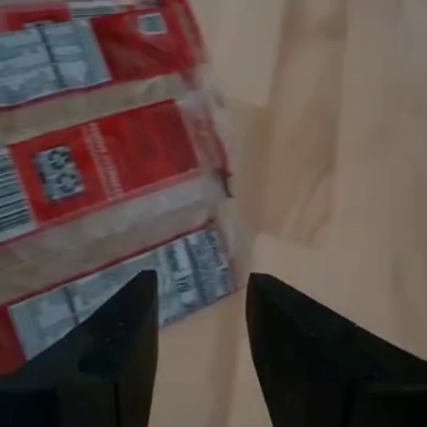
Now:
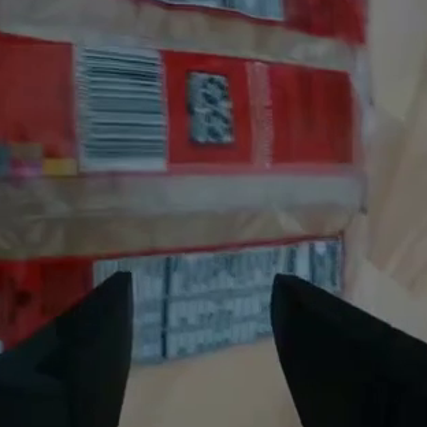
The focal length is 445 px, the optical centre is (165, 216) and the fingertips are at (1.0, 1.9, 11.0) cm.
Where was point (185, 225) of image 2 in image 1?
[68, 260]
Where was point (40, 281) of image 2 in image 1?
out of view
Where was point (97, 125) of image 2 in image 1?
out of view
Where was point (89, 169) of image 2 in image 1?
out of view
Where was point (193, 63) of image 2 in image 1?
[36, 145]
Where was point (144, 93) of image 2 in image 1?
[4, 182]
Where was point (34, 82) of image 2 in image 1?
out of view
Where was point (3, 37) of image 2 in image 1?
out of view
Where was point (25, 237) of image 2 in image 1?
out of view
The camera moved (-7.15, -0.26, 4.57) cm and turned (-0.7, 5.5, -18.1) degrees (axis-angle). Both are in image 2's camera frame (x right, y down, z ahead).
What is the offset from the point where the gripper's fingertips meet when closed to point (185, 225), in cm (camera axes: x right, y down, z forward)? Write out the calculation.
In image 1: (68, 260)
Lens distortion: small
With the camera's turn undone = (68, 260) rotated by (0.7, -5.5, 18.1) degrees = (15, 216)
Parallax in x = 15 - 185 = -170 px
Pixels from centre = 15 - 165 = -150 px
Depth = (focal length × move right - pixels from centre × move ahead) / parallax = (445 × (-7.15) - (-150) × 4.57) / (-170) = (-3181.75 - (-685.5)) / (-170) = -2496.25 / (-170) = 14.7 cm
Right of the camera = (x - centre x) × depth / focal length = (185 - 165) × 14.7 / 445 = 0.7 cm
Down from the camera = (y - centre y) × depth / focal length = (225 - 216) × 14.7 / 445 = 0.3 cm
From the fingertips = (right, down, depth) - fingertips = (0.7, 0.3, 14.7) - (1.0, 1.9, 11.0) = (-0.3, -1.6, 3.7) cm
If I closed now, would that point be between the fingertips? no
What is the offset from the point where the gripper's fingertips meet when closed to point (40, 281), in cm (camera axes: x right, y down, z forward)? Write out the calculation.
In image 1: out of view, so can't triangulate
Depth by eye ≈ 12.8 cm
Right of the camera = (x - centre x) × depth / focal length = (40 - 165) × 12.8 / 445 = -3.6 cm
Down from the camera = (y - centre y) × depth / focal length = (281 - 216) × 12.8 / 445 = 1.9 cm
From the fingertips = (right, down, depth) - fingertips = (-3.6, 1.9, 12.8) - (1.0, 1.9, 11.0) = (-4.6, 0.0, 1.8) cm
If I closed now, would that point be between the fingertips? no
